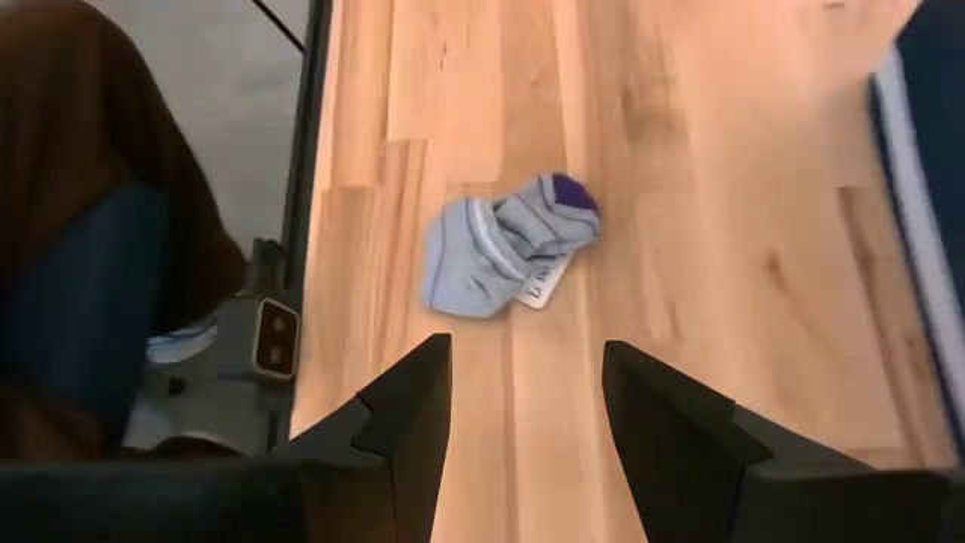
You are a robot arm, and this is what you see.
Question: Would you mind estimating how wide the grey sock @ <474, 279> is?
Answer: 6.3 cm

Question: Give the depth of the white tag @ <545, 278> relative to the camera.
Answer: 32.0 cm

